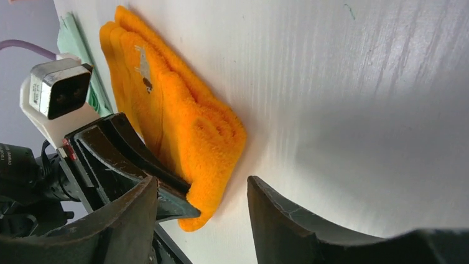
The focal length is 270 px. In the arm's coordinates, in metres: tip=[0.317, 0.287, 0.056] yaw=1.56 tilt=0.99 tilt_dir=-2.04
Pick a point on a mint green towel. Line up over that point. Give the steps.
Mint green towel: pixel (71, 43)
Spot straight below the gripper: (264, 153)
Error right in the picture ≈ -0.424 m
Error up in the picture ≈ 0.024 m
Picture right, in the arm's axes = (cos(yaw), sin(yaw)) = (cos(1.56), sin(1.56)) = (0.011, 1.000)
Picture up, in the arm's axes = (-sin(yaw), cos(yaw)) = (-1.000, 0.011)
Move = error right * picture right + error up * picture up = -0.424 * (0.011, 1.000) + 0.024 * (-1.000, 0.011) = (-0.029, -0.424) m
Goal = tip + move = (0.317, 0.287) + (-0.029, -0.424) = (0.288, -0.137) m
Length of the move = sqrt((-0.029)^2 + (-0.424)^2) = 0.425 m
Lined up to begin with (within 0.02 m)? 0.425 >= 0.02, so no
